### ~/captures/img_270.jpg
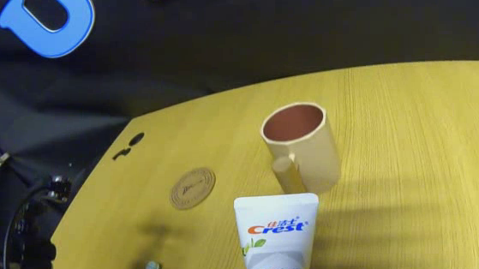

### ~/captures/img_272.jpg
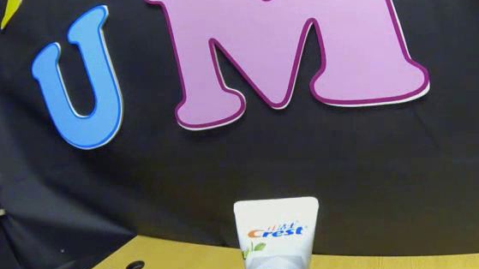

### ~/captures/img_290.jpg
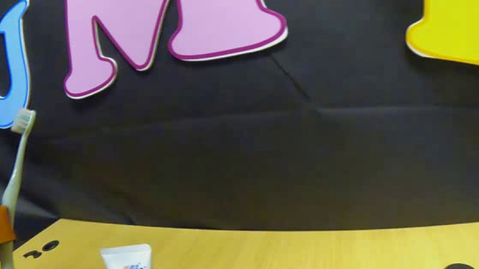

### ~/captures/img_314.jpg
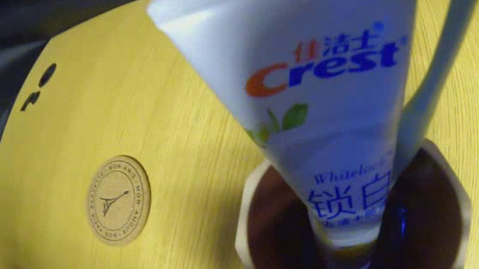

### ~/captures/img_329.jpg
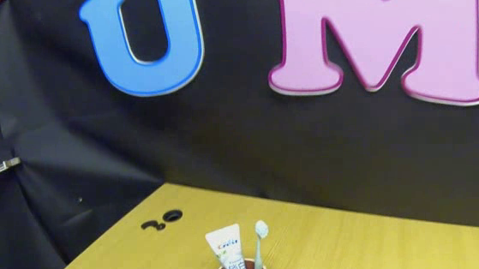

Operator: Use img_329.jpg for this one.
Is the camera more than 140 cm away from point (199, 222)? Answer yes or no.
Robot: No
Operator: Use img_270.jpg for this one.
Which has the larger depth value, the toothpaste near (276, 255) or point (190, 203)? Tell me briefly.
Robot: Point (190, 203) is further away.
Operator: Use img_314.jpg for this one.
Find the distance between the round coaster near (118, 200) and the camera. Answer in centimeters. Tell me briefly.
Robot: The depth is 23.5 cm.
